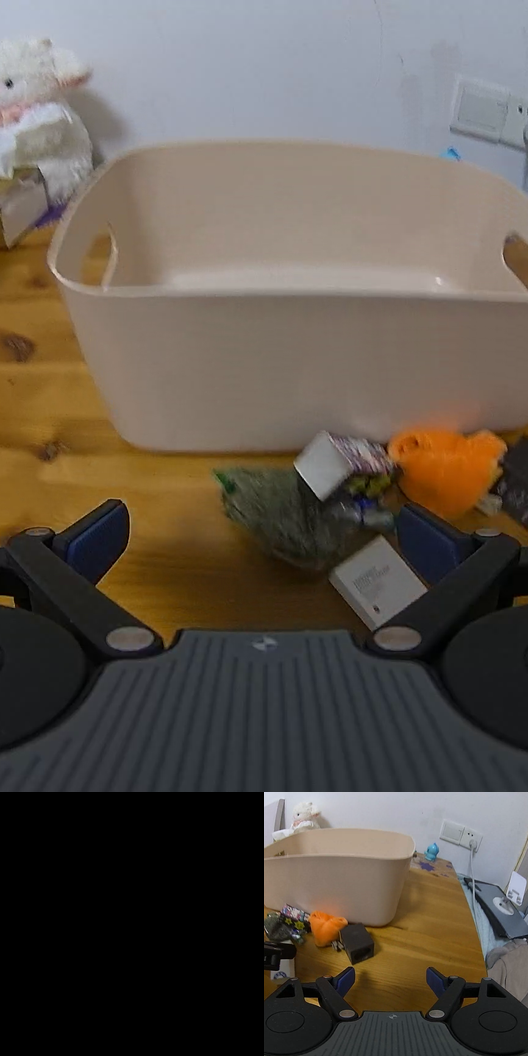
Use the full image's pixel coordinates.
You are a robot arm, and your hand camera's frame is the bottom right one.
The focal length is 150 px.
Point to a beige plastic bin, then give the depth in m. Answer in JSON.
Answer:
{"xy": [333, 877], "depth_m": 0.167}

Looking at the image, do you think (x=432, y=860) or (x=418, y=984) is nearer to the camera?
(x=418, y=984)

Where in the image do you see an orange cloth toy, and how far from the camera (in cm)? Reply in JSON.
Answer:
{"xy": [324, 928], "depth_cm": 18.9}

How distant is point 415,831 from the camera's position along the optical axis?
1.779ft

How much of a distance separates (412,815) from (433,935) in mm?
517

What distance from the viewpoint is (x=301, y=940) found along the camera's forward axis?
0.19 metres

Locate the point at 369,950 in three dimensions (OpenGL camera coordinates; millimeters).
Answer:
(-33, -34, -189)

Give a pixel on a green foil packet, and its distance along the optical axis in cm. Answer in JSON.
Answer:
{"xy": [275, 928], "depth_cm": 18.0}

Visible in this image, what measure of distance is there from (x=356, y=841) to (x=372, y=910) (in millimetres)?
217

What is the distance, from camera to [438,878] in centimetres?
42.9

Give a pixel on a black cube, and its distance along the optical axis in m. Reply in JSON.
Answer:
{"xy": [358, 942], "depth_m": 0.179}

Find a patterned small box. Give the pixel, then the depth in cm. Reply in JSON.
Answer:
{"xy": [294, 915], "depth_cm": 19.0}

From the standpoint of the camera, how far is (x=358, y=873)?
164 millimetres

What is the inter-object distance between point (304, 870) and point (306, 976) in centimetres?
13.6

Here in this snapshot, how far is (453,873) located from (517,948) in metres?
0.34

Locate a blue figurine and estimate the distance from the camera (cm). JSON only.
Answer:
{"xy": [431, 852], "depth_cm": 52.1}

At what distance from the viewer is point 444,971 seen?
204 mm

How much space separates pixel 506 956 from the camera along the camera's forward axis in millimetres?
337

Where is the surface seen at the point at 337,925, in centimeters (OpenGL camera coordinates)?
(-7.8, -0.1, -19.3)

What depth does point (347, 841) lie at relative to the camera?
31.5cm

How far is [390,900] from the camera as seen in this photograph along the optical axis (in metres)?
0.20

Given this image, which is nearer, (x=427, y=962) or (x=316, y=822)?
(x=427, y=962)

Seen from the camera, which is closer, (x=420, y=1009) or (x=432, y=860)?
(x=420, y=1009)
